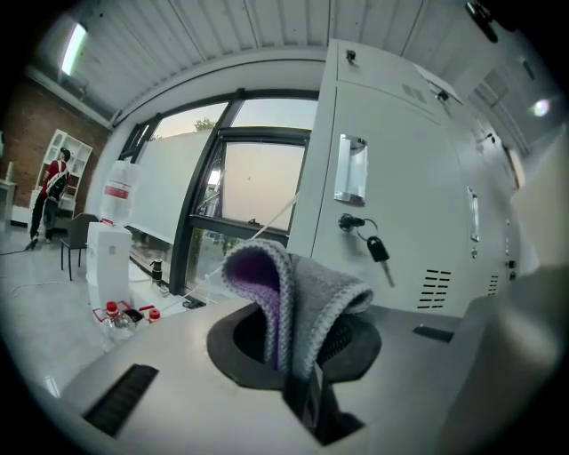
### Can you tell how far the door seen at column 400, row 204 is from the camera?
15.0 cm.

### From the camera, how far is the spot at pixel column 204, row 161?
101.4 cm.

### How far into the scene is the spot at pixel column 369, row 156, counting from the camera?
16.3 cm.

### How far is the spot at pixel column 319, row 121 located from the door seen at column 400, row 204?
17.4 cm.

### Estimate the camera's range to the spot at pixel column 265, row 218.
118.2 cm.

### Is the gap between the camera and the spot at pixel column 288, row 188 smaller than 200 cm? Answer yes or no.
Yes.

